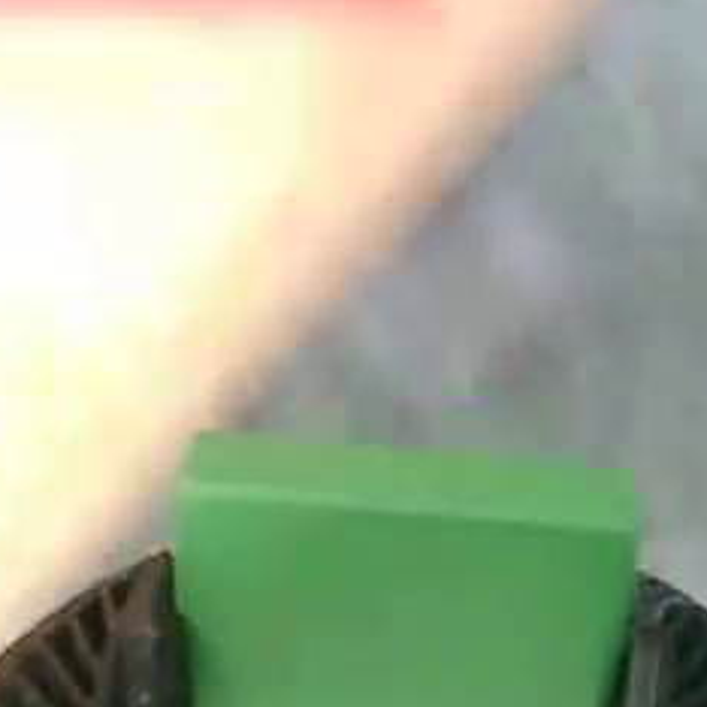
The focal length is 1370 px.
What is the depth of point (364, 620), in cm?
11.8
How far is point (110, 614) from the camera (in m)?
0.118
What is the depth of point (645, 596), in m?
0.120
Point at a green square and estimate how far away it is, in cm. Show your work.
Pixel: (406, 575)
Opposite edges: (188, 623), (625, 658)
Size in the image = sqrt((625 - 188)^2 + (658 - 623)^2) = 438 px
Actual size: about 3.8 cm
Depth = focal length * actual size / size in the image = 1370 * 3.8 / 438 = 11.9 cm
